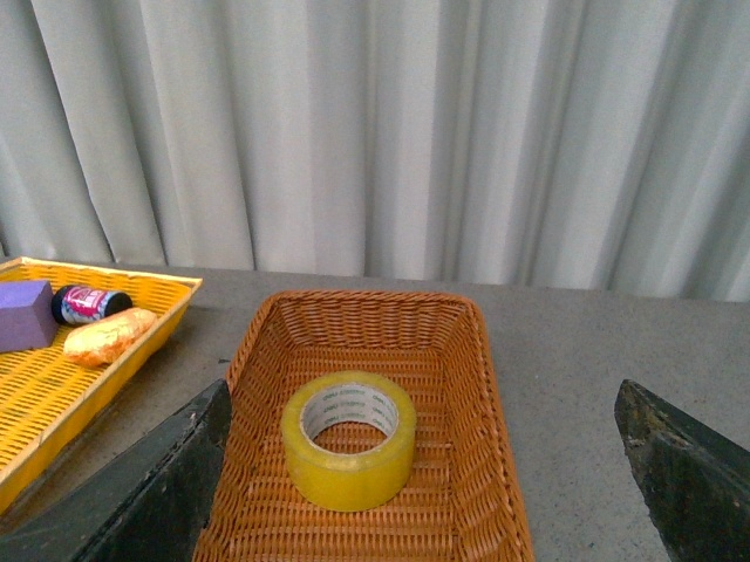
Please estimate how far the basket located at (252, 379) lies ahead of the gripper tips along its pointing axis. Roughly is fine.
Approximately 26 cm
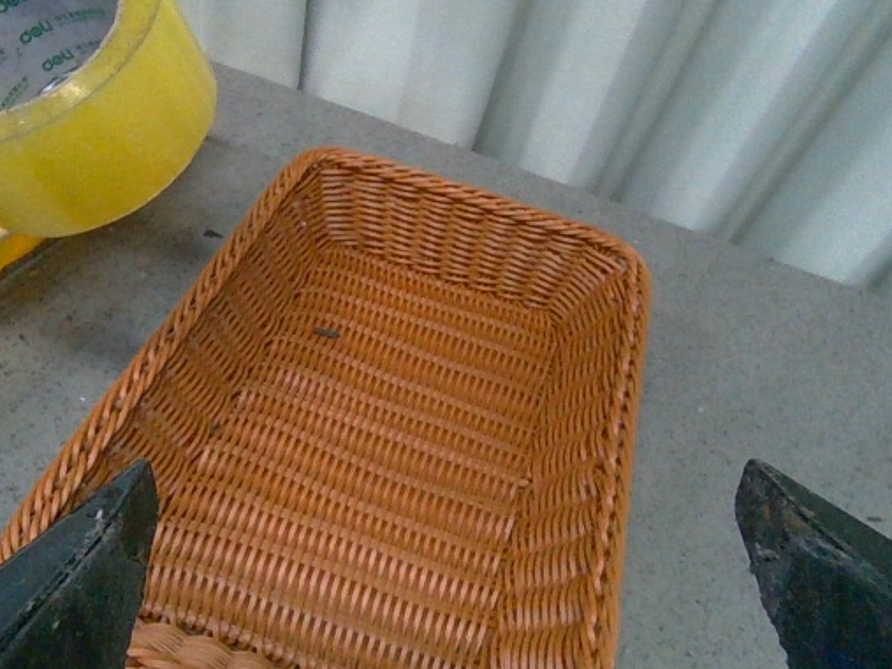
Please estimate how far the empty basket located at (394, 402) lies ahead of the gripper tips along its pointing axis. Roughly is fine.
Approximately 25 cm
